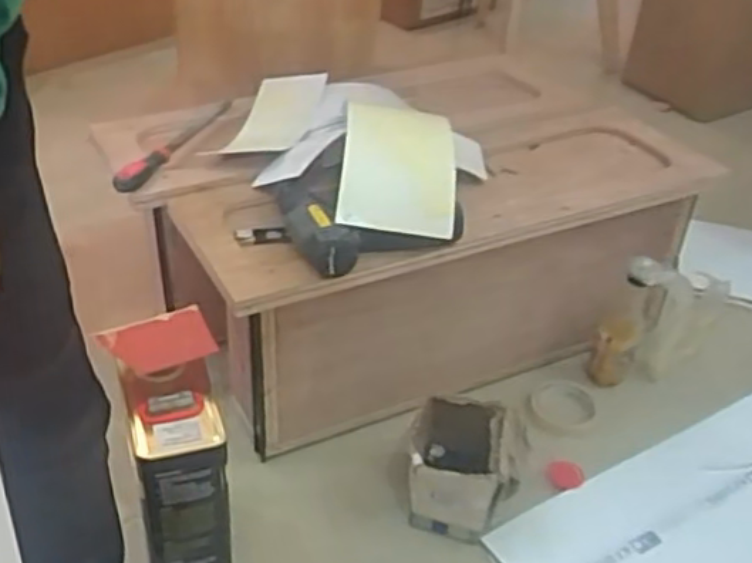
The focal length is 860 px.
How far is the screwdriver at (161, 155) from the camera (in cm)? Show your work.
Edge pixels: (113, 185), (231, 106)
True size across the line of sight ≈ 19.1 cm
Apparent size = √((231 - 113)² + (185 - 106)²) = 142 px
Distance from the camera = focal length · true size / apparent size = 860 · 19.1 / 142 = 115.7 cm
